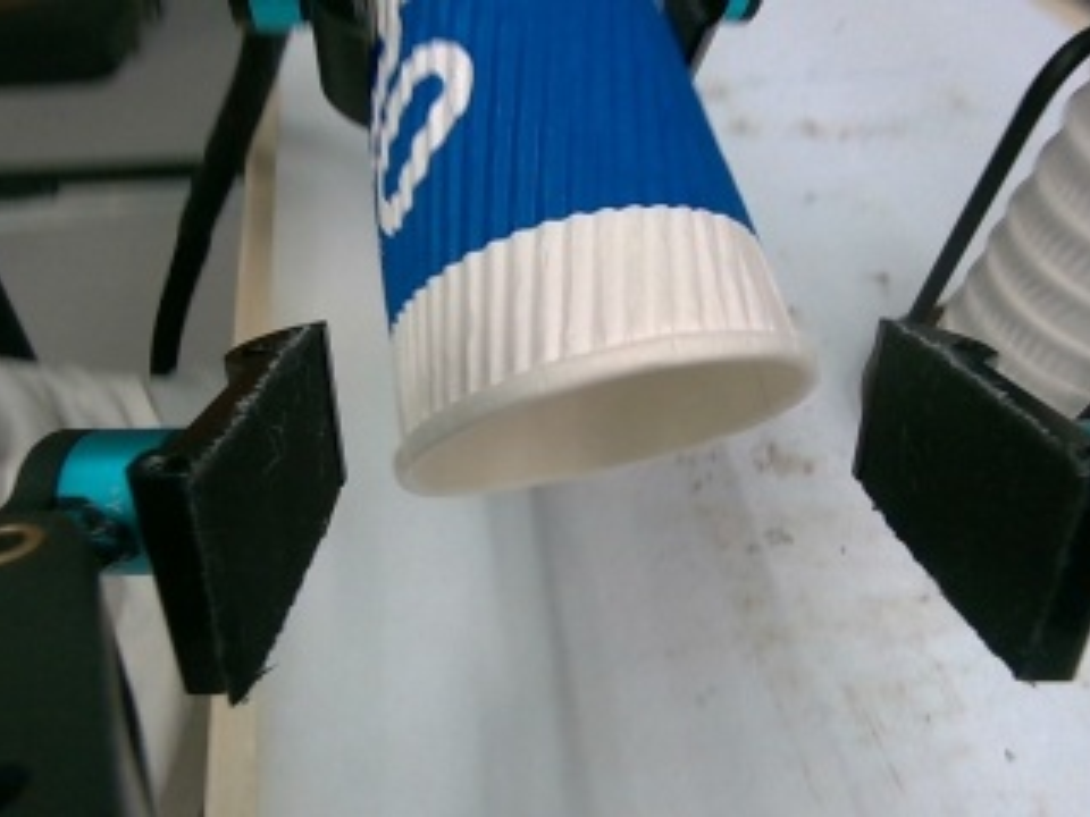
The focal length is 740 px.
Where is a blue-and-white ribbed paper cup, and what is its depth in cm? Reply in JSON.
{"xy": [597, 345], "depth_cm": 9.1}
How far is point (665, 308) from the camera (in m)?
0.09
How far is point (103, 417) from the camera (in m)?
0.34
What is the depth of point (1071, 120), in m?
0.19
